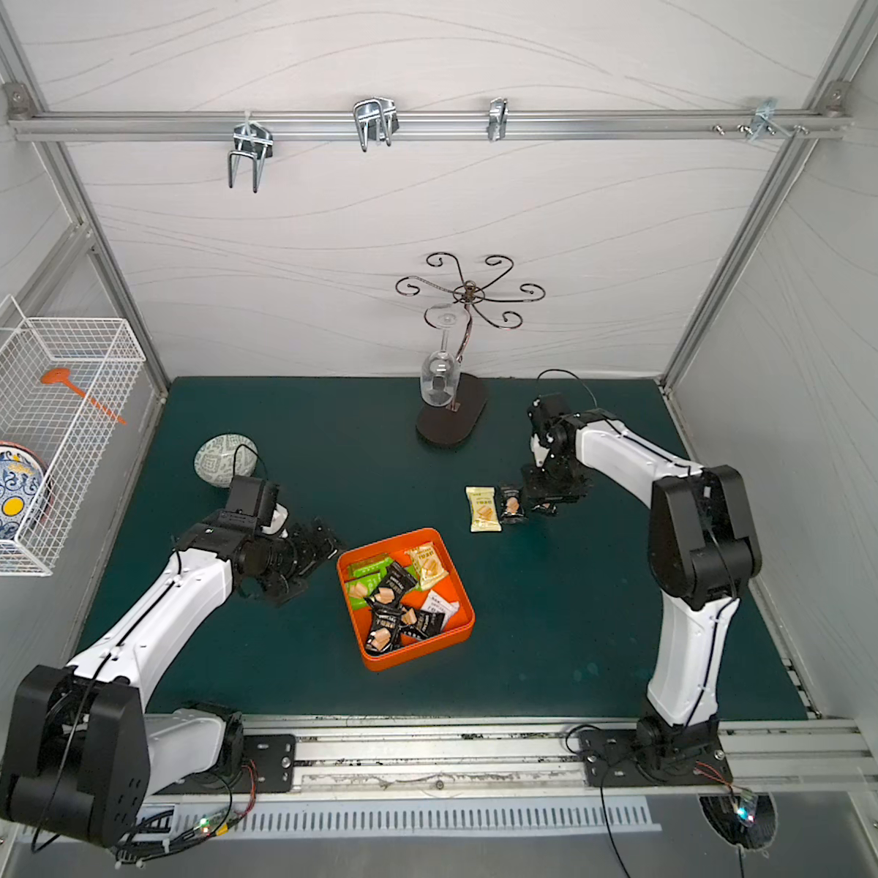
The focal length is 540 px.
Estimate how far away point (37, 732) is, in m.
0.411
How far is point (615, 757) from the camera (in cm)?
74.7
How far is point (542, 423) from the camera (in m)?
0.851
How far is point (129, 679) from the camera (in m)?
0.434
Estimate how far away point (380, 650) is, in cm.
81.8
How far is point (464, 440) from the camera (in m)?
1.118
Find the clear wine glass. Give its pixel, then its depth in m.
(441, 374), 0.966 m
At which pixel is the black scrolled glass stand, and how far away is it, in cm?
(446, 425), 115.3 cm
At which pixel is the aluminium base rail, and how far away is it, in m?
(337, 762), 0.761 m
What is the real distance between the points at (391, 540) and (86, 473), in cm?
46.9
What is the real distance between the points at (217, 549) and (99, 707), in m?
0.209
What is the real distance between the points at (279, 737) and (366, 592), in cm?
24.0
